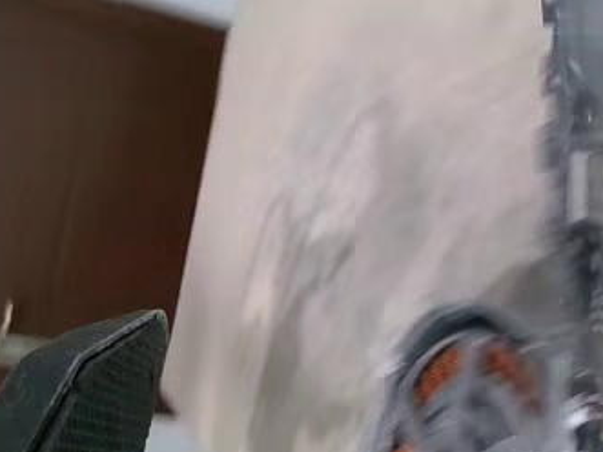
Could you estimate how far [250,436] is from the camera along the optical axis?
1.468 ft

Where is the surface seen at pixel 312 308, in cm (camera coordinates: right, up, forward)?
(0.6, -4.4, 37.8)

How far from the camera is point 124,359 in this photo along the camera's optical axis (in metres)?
0.088

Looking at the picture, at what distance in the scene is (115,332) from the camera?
0.296 feet

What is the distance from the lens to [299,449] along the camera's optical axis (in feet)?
1.178

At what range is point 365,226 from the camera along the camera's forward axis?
330 millimetres

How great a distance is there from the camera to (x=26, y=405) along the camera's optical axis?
7.2 centimetres

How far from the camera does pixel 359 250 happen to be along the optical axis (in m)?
0.330

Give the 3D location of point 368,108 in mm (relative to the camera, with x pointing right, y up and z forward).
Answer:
(33, 56, 353)

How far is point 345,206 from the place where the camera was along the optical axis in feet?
1.181

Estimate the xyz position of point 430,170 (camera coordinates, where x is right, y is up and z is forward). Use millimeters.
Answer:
(49, 21, 272)

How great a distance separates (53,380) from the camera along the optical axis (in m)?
0.075
